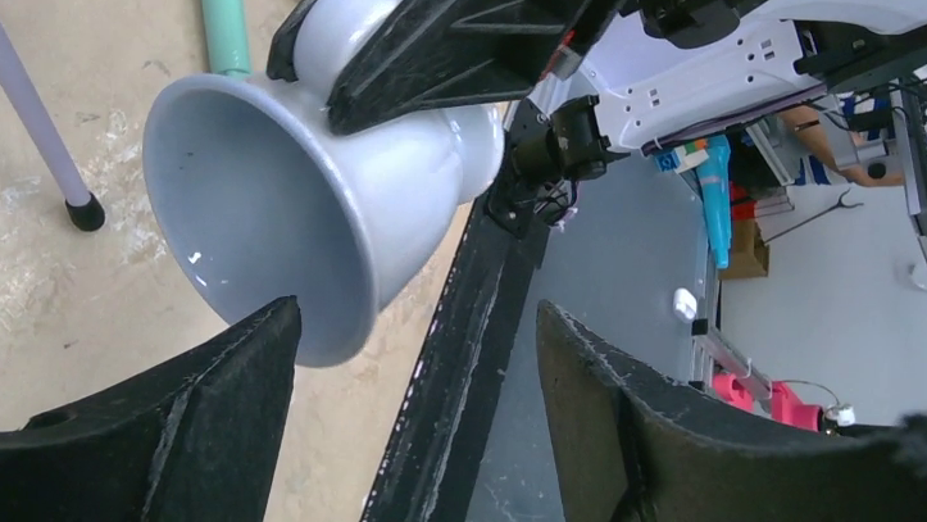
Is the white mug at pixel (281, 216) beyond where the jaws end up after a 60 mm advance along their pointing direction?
no
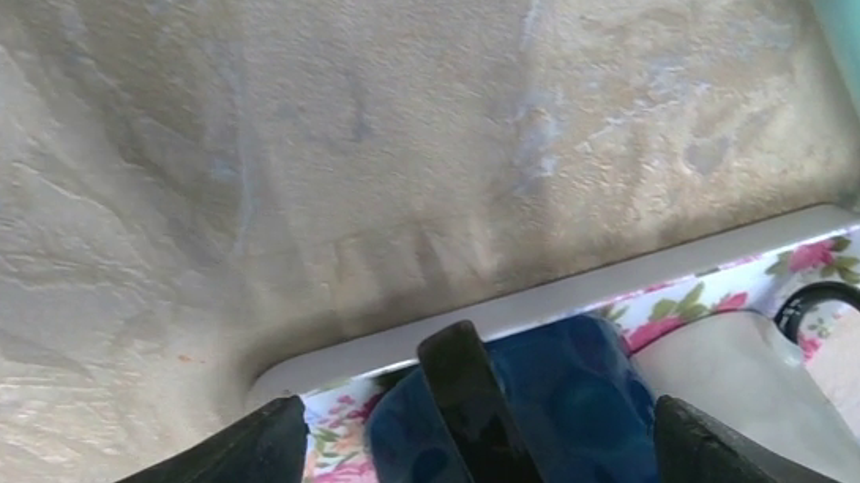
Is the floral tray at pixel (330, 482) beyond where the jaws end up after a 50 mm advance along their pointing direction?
no
